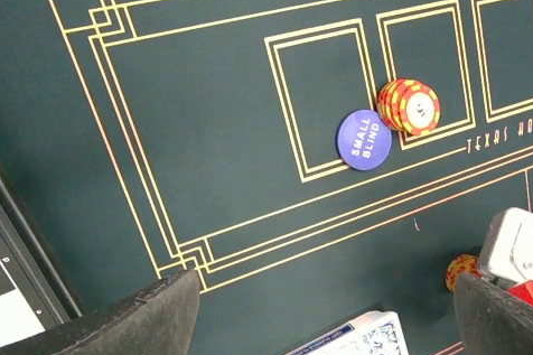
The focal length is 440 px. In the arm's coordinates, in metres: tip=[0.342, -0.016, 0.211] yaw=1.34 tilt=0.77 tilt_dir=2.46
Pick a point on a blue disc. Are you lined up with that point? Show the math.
Blue disc: pixel (363, 138)
Going straight down, the gripper lands at: (225, 205)
Gap right in the picture ≈ 0.110 m
Gap up in the picture ≈ 0.048 m
Picture right, in the arm's axes = (cos(yaw), sin(yaw)) = (cos(1.34), sin(1.34)) = (0.229, 0.973)
Picture up, in the arm's axes = (-sin(yaw), cos(yaw)) = (-0.973, 0.229)
Move = gap right × picture right + gap up × picture up = 0.110 × (0.229, 0.973) + 0.048 × (-0.973, 0.229) = (-0.022, 0.118) m
Target = tip + move = (0.342, -0.016) + (-0.022, 0.118) = (0.320, 0.102) m
Length of the move = √((-0.022)² + 0.118²) = 0.120 m
Lined up (within 0.02 m)? 0.120 ≥ 0.02, so no
